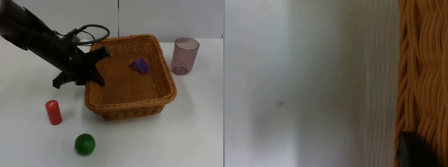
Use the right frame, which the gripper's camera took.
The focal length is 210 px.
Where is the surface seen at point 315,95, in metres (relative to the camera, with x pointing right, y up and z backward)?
(-0.015, -0.005, -0.136)

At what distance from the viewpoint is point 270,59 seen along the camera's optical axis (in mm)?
120

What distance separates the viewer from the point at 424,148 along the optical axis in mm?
116

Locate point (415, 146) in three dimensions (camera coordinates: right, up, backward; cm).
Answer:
(4.3, -3.3, -11.9)

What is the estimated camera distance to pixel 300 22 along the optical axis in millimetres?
128

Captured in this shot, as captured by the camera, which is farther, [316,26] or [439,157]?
[316,26]

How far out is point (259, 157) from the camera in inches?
4.82

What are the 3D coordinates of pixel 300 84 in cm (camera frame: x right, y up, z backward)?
(-2.3, 0.1, -13.1)

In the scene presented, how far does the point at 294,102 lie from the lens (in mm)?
130

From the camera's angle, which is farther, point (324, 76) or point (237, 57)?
point (324, 76)

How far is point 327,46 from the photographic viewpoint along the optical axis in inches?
5.39

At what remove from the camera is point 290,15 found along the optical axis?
125 mm

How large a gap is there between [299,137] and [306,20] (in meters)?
0.07

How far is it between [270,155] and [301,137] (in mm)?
20

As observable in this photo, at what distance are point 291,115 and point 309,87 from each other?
0.02m

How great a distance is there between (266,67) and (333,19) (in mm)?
52

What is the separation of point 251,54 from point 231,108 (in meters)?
0.03

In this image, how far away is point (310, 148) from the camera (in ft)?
0.45

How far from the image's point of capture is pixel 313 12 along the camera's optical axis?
0.430 ft

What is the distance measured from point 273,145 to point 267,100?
27 mm
